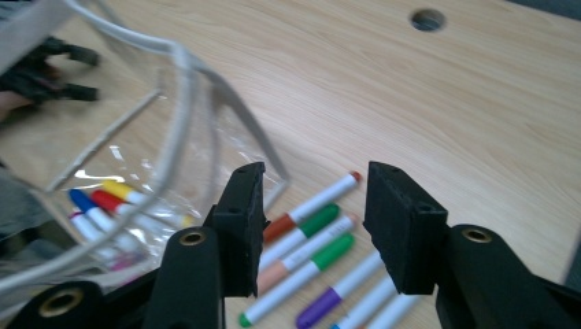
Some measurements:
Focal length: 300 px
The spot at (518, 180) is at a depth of 0.312 metres.
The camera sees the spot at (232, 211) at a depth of 0.076 metres.
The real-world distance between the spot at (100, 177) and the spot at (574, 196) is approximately 0.531 metres.
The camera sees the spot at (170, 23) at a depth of 0.486 metres.
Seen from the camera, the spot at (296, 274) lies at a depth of 0.285 metres.
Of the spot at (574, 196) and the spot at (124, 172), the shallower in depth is the spot at (574, 196).
